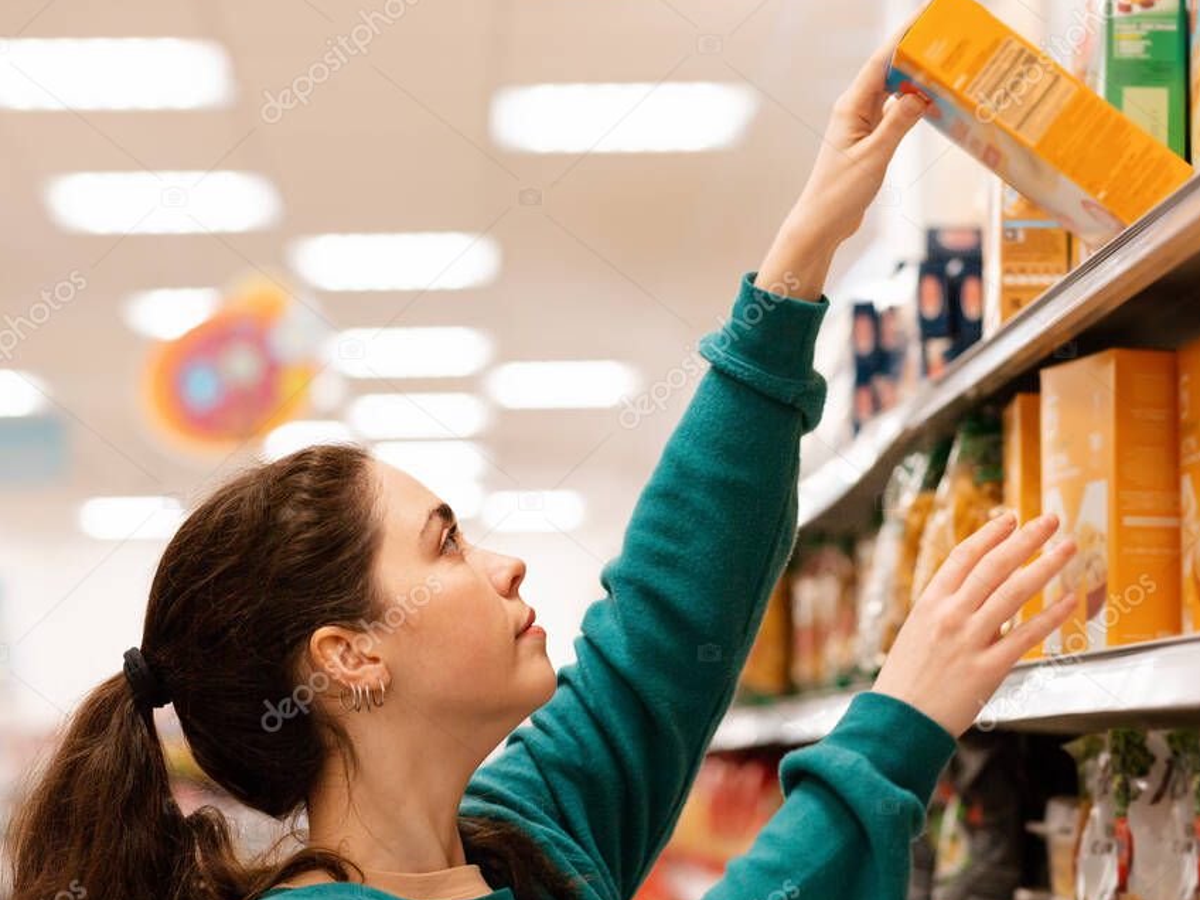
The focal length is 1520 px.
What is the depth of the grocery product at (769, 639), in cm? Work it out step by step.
Opposite edges: (787, 576), (762, 700)
Physical size ≈ 27.9 cm
Size in the image = √((787 - 762)² + (700 - 576)²) = 126 px
Distance = focal length · physical size / size in the image = 1520 · 27.9 / 126 = 336.6 cm
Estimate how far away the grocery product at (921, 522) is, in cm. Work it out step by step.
Opposite edges: (950, 438), (906, 613)
Physical size ≈ 26.9 cm
Size in the image = √((950 - 906)² + (613 - 438)²) = 180 px
Distance = focal length · physical size / size in the image = 1520 · 26.9 / 180 = 227.2 cm
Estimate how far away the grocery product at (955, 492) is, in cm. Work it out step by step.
Opposite edges: (978, 409), (914, 600)
Physical size ≈ 26.3 cm
Size in the image = √((978 - 914)² + (600 - 409)²) = 201 px
Distance = focal length · physical size / size in the image = 1520 · 26.3 / 201 = 198.9 cm
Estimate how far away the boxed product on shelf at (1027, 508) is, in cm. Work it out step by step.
Opposite edges: (1020, 393), (1023, 621)
Physical size ≈ 26.9 cm
Size in the image = √((1023 - 1020)² + (621 - 393)²) = 228 px
Distance = focal length · physical size / size in the image = 1520 · 26.9 / 228 = 179.3 cm
